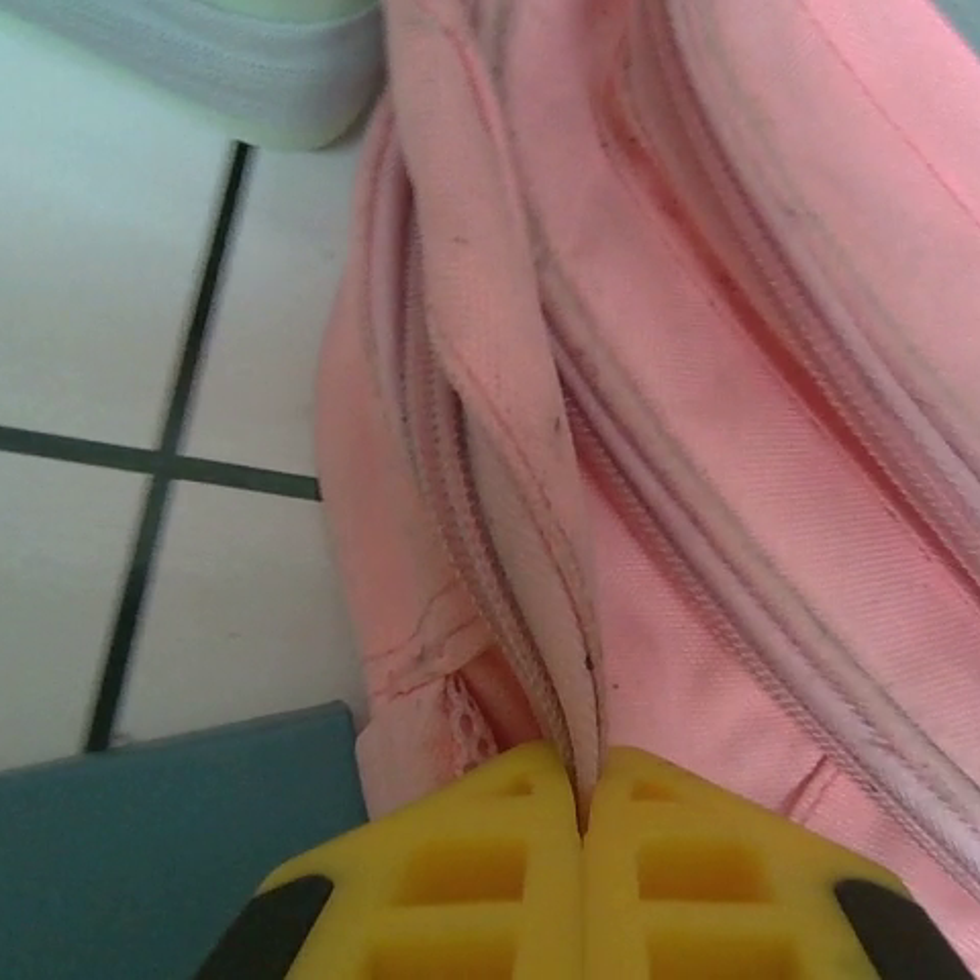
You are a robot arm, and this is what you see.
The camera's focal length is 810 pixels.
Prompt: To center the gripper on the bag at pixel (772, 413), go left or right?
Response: right

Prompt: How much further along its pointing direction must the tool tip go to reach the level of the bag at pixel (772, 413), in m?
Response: 0.065

